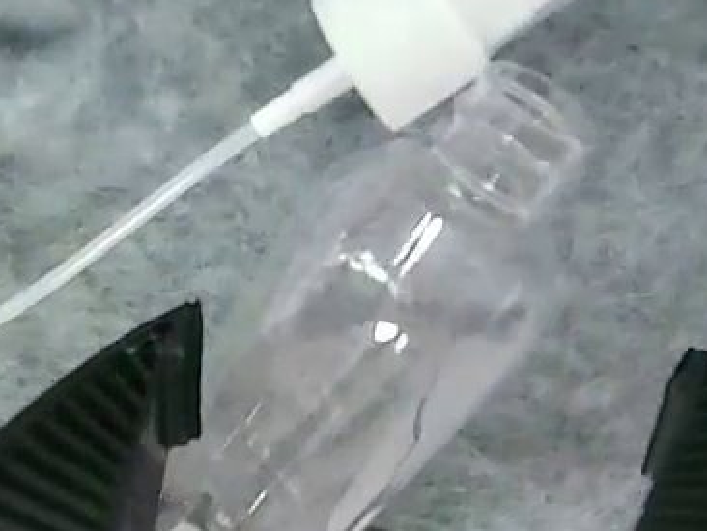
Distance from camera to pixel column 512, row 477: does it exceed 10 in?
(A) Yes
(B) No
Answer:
(B) No
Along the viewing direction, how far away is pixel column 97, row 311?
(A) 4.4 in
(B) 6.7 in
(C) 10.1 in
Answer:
(B) 6.7 in
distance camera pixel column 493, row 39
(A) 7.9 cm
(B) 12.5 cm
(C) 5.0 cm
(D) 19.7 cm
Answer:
(B) 12.5 cm
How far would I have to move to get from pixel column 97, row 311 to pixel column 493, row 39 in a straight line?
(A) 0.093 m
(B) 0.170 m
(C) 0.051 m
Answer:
(A) 0.093 m
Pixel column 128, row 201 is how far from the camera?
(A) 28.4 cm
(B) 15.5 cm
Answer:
(B) 15.5 cm
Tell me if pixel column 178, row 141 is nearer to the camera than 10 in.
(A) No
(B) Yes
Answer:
(B) Yes
